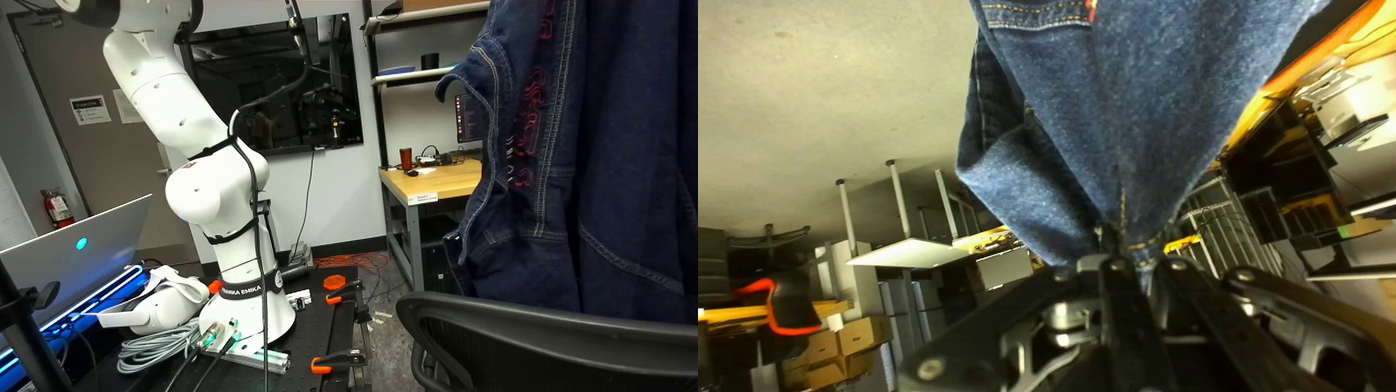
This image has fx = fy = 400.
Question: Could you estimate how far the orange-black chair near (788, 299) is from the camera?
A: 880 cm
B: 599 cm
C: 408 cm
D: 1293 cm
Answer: C: 408 cm

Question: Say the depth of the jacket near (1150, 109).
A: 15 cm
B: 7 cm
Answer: A: 15 cm

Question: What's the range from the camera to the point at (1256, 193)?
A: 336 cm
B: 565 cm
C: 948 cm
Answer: A: 336 cm

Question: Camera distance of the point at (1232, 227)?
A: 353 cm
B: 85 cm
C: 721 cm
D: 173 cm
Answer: A: 353 cm

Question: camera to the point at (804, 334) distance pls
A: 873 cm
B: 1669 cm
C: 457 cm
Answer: C: 457 cm

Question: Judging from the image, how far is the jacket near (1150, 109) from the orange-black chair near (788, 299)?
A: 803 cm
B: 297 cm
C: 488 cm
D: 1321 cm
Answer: C: 488 cm

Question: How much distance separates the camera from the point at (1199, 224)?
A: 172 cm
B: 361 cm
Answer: B: 361 cm

